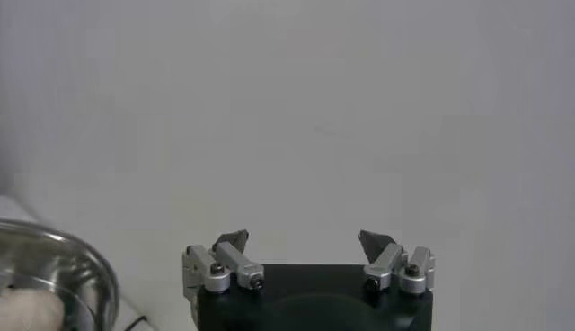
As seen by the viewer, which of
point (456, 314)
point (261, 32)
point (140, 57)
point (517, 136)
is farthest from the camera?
point (140, 57)

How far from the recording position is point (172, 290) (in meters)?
0.544

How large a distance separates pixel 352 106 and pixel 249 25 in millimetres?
210

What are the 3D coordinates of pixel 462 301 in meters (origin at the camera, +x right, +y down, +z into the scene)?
(0.197, 0.155, 0.335)

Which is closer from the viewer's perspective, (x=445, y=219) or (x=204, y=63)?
(x=445, y=219)

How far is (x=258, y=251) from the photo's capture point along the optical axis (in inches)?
18.03

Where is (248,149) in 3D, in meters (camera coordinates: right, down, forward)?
(-0.066, -0.027, 0.459)

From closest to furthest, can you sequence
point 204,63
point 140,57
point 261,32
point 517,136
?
point 517,136, point 261,32, point 204,63, point 140,57

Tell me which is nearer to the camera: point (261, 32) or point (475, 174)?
point (475, 174)

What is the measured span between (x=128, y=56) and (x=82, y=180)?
30.1cm

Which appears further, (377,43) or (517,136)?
(377,43)

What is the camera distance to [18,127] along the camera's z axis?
0.784m

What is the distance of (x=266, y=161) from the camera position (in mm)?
446

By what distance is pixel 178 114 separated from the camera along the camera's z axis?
0.524 meters

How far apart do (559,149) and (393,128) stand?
0.161m

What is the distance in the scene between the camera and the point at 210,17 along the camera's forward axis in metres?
0.483

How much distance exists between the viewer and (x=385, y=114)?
36.6 centimetres

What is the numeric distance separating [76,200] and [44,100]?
0.278 meters

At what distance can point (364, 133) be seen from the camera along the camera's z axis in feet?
1.244

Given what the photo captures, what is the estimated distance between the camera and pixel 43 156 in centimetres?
73.1

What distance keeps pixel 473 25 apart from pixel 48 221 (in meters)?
0.942

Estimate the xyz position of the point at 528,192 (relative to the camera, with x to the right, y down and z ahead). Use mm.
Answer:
(248, 27, 303)

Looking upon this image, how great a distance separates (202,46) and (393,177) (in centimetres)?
37.2
